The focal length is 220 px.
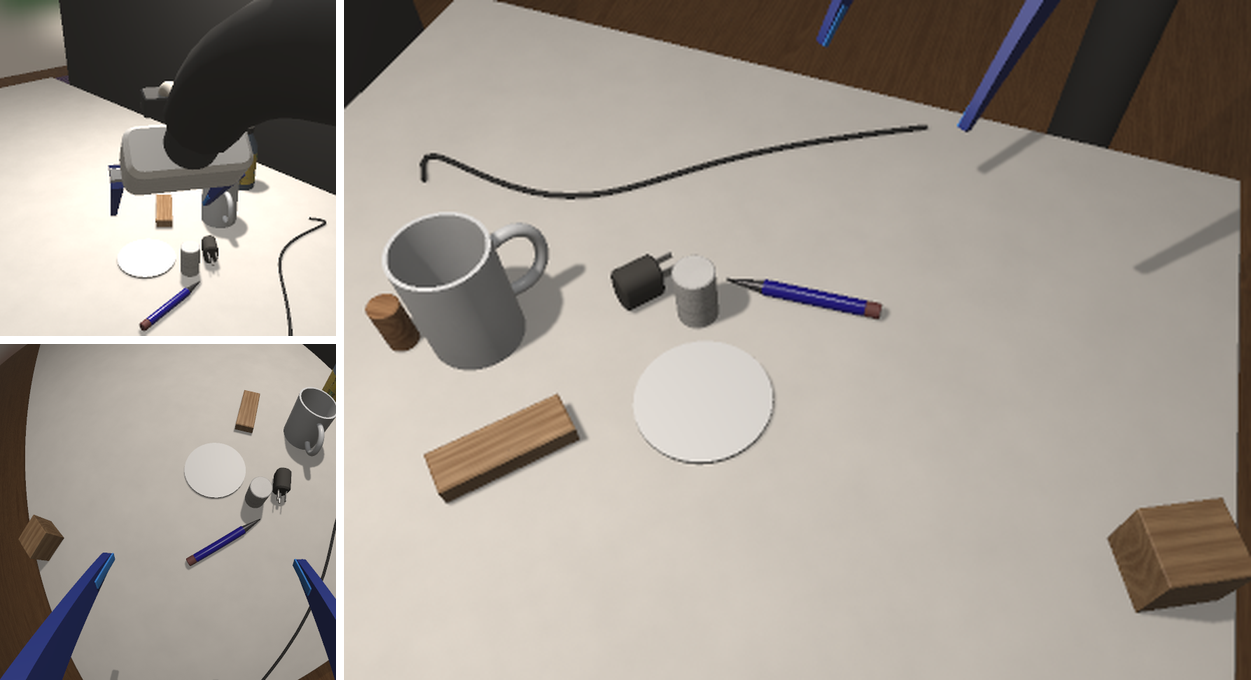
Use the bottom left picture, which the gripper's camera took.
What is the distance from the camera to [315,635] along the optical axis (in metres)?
0.240

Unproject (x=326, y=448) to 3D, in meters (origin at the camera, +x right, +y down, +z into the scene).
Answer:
(0.289, -0.121, 0.312)

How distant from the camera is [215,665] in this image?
0.862ft

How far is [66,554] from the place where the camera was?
1.165ft

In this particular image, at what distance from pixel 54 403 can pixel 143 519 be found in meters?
0.428

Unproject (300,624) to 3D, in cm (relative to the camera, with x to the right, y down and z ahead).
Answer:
(19.0, 17.1, 24.8)

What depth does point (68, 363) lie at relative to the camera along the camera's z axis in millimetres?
534

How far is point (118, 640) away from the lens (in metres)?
0.300

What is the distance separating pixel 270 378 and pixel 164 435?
0.904 feet

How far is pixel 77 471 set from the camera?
395 mm

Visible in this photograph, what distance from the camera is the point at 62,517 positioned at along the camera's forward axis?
0.376 m

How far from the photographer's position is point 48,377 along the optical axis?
53.4 cm

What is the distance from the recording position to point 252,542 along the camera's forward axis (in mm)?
300

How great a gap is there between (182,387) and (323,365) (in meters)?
0.389

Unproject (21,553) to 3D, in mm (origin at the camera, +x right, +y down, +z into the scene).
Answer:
(-1127, 306, 1386)
